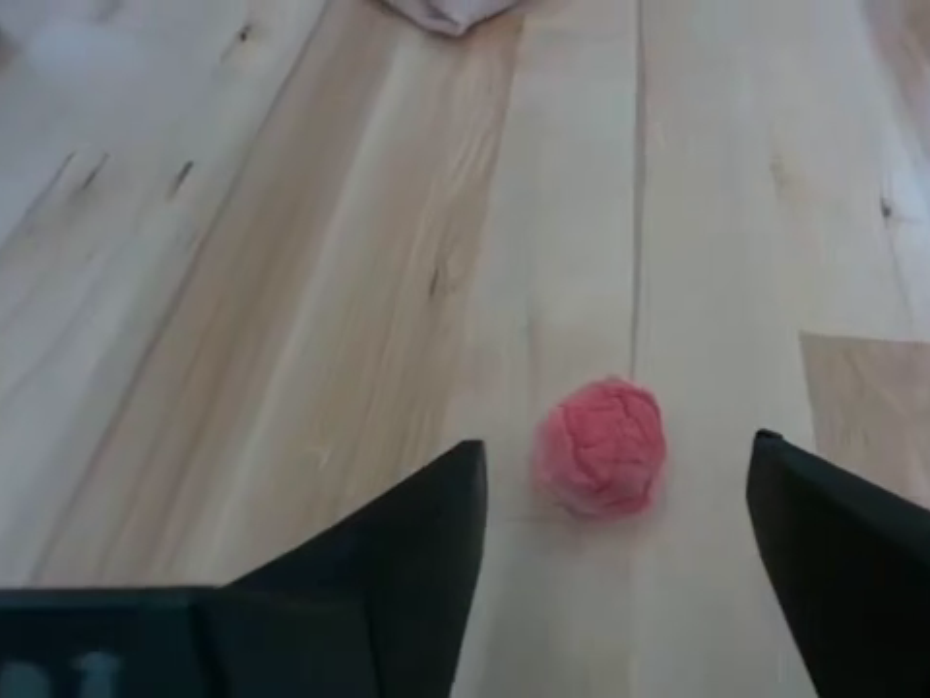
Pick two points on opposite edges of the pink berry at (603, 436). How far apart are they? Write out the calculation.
Real size ≈ 3.0 cm
Endpoints: (584, 513), (618, 378)
Apparent size = √((618 − 584)² + (513 − 378)²) = 139 px
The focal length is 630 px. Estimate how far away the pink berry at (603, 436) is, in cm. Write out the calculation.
Depth = focal length × real size / apparent size = 630 × 3.0 / 139 = 13.6 cm
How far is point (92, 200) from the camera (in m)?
0.183
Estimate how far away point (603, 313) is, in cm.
16.6
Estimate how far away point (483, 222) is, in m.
0.183
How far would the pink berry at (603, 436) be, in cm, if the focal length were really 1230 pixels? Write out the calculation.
Depth = focal length × real size / apparent size = 1230 × 3.0 / 139 = 26.5 cm
